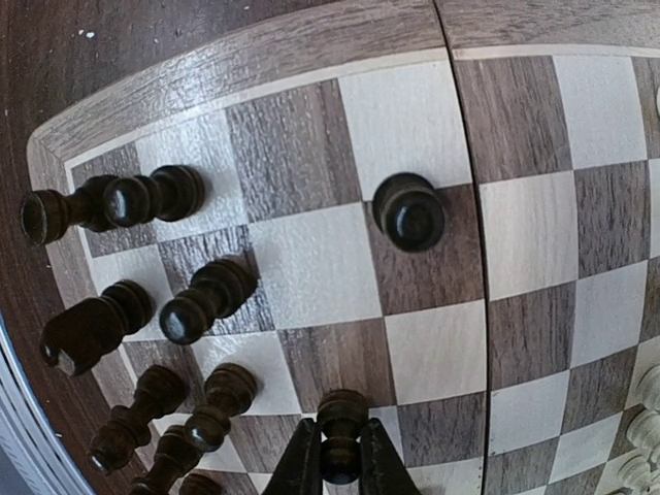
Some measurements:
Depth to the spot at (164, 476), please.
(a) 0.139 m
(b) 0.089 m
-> (b)
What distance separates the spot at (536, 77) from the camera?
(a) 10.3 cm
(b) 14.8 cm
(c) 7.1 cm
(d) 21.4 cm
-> (c)
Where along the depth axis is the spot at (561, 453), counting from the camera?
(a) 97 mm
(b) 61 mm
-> (a)
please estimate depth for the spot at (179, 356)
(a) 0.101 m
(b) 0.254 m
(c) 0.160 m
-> (a)
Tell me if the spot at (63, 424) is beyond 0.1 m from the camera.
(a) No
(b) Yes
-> (b)
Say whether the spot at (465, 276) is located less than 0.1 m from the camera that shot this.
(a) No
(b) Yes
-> (b)
